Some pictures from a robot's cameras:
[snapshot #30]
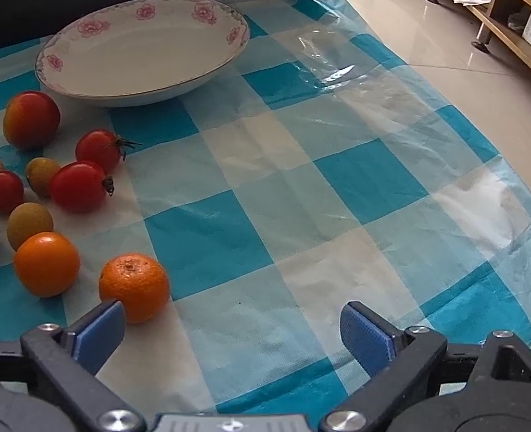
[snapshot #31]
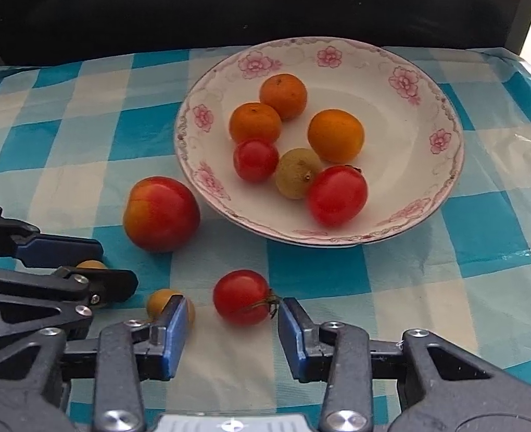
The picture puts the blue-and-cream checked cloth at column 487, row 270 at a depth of 19.7 cm.
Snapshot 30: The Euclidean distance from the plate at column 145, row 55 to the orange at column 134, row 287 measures 23.2 cm.
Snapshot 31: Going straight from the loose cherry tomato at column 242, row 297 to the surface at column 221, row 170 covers 8.6 cm.
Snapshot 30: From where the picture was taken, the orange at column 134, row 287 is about 15.8 cm away.
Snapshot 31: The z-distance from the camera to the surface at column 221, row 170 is 23.2 cm.
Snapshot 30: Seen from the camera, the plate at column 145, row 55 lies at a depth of 30.6 cm.
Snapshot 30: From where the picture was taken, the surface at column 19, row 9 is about 31.4 cm away.
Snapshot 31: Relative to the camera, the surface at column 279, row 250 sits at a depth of 21.6 cm.
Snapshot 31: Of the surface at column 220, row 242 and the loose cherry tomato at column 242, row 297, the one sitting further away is the surface at column 220, row 242.
